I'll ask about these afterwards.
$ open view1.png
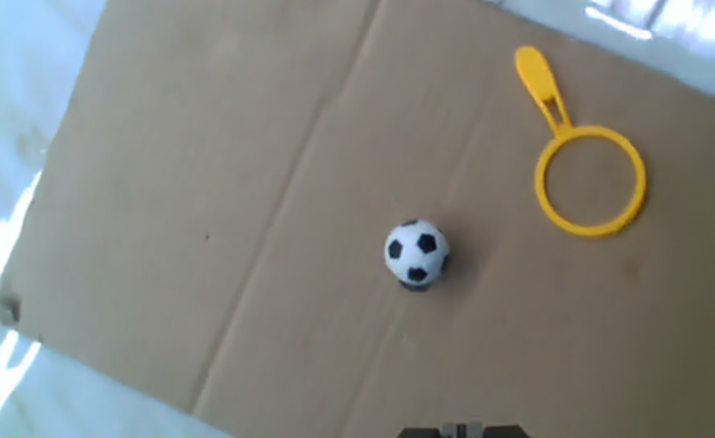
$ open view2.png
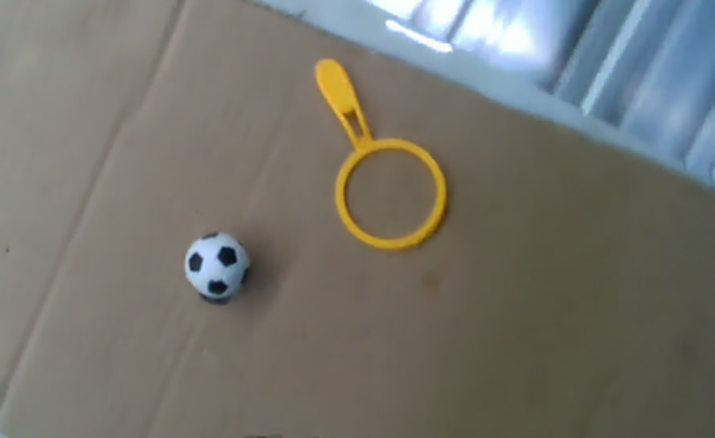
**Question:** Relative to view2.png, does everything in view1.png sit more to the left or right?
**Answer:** right

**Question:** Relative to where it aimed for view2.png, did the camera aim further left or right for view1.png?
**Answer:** left

